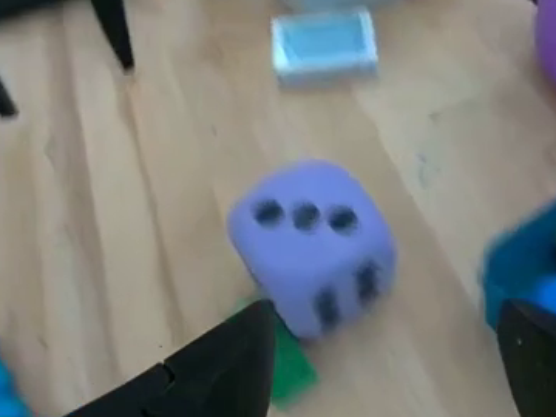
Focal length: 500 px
> Which has the larger depth value, point (306, 209) or point (161, 223)? Answer in a sentence.
Point (161, 223) is the farther one.
> Tell me whether point (91, 22) is closer to the camera than point (494, 79).
Nope
> Point (227, 158) or point (31, 389): which one is nearer the camera? Tell me briefly.
Should be point (31, 389).
> How far is point (33, 348) from where the picture was taken, in cm? Answer in a sentence.
It's 36.1cm away.
> Could you tell me how far apart point (494, 79) and point (227, 158) really are, in cm? Tell me briefly.
roughly 23.7cm
